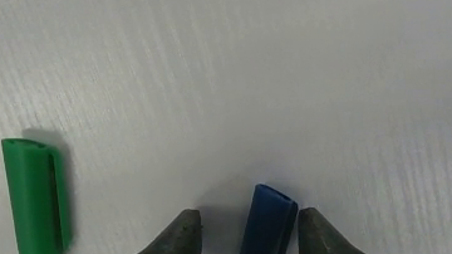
If the arm must approach the blue cap @ (261, 250) from the side without crossing over the green cap @ (35, 208) in the image, should it come from the right or left?

right

If an object at the centre and the green cap @ (35, 208) were listed from right to left, would the green cap @ (35, 208) be listed before or after the centre object?

after

